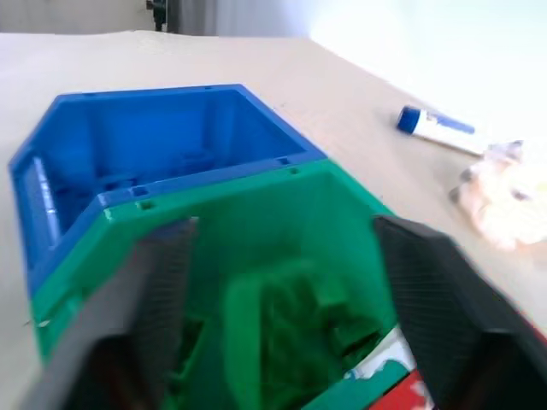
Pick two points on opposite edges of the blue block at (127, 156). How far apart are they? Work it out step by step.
True size ≈ 18.2 cm
Opposite edges: (19, 208), (254, 97)
Size in pixels = √((254 − 19)² + (208 − 97)²) = 260 px
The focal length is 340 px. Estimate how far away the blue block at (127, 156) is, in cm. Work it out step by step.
Distance from the camera = focal length × true size ÷ size in pixels = 340 × 18.2 ÷ 260 = 23.8 cm
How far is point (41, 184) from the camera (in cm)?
19.8
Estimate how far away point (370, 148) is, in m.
0.432
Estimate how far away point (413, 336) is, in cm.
7.8
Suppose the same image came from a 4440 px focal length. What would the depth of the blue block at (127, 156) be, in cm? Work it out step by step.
Distance from the camera = focal length × true size ÷ size in pixels = 4440 × 18.2 ÷ 260 = 310.8 cm
